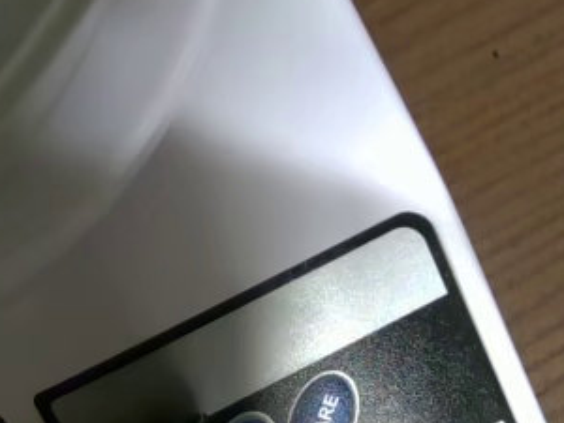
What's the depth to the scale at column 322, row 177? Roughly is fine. approx. 10 centimeters
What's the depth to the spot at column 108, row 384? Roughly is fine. approx. 9 centimeters
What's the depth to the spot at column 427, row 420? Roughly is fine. approx. 10 centimeters
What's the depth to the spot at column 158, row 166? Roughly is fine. approx. 9 centimeters
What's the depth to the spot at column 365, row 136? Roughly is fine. approx. 10 centimeters
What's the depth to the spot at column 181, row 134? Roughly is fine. approx. 9 centimeters
